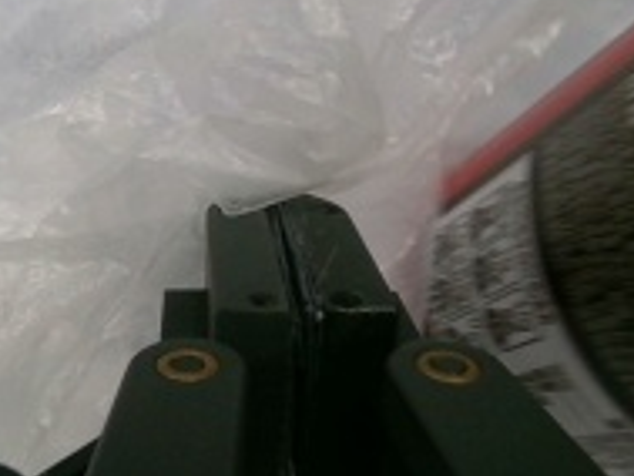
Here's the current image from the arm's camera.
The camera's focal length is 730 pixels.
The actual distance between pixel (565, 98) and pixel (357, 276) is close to 36 millimetres.
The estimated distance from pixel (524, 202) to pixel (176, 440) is 56 millimetres.
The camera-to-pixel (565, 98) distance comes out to 99 millimetres.
